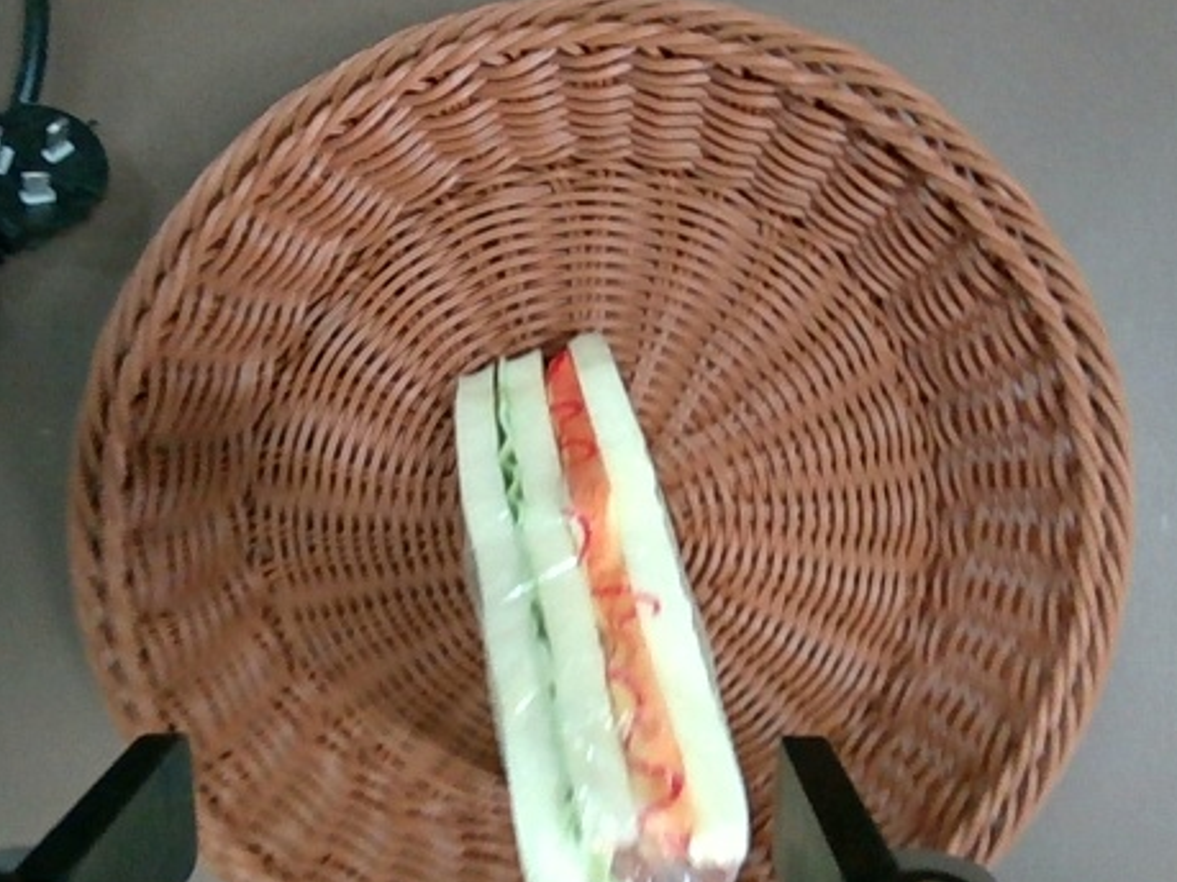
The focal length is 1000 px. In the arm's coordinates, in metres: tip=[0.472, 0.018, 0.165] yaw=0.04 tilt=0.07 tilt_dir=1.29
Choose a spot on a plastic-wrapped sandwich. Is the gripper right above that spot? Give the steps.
Plastic-wrapped sandwich: pixel (619, 757)
Going straight down, the gripper lands at: (506, 620)
Error right in the picture ≈ 0.025 m
Error up in the picture ≈ -0.024 m
Picture right, in the arm's axes = (cos(yaw), sin(yaw)) = (cos(0.04), sin(0.04)) = (0.999, 0.040)
Picture up, in the arm's axes = (-sin(yaw), cos(yaw)) = (-0.040, 0.999)
Move = error right × picture right + error up × picture up = 0.025 × (0.999, 0.040) + (-0.024) × (-0.040, 0.999) = (0.026, -0.023) m
Goal = tip + move = (0.472, 0.018) + (0.026, -0.023) = (0.498, -0.005) m
Distance to move = √(0.026² + (-0.023)²) = 0.035 m
Lined up (within 0.02 m)? 0.035 ≥ 0.02, so no
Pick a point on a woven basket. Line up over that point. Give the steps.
Woven basket: pixel (847, 319)
Going straight down, the gripper lands at: (506, 620)
Error right in the picture ≈ 0.104 m
Error up in the picture ≈ 0.073 m
Picture right, in the arm's axes = (cos(yaw), sin(yaw)) = (cos(0.04), sin(0.04)) = (0.999, 0.040)
Picture up, in the arm's axes = (-sin(yaw), cos(yaw)) = (-0.040, 0.999)
Move = error right × picture right + error up × picture up = 0.104 × (0.999, 0.040) + 0.073 × (-0.040, 0.999) = (0.101, 0.077) m
Goal = tip + move = (0.472, 0.018) + (0.101, 0.077) = (0.573, 0.095) m
Distance to move = √(0.101² + 0.077²) = 0.127 m
Lined up already (within 0.02 m)? 0.127 ≥ 0.02, so no
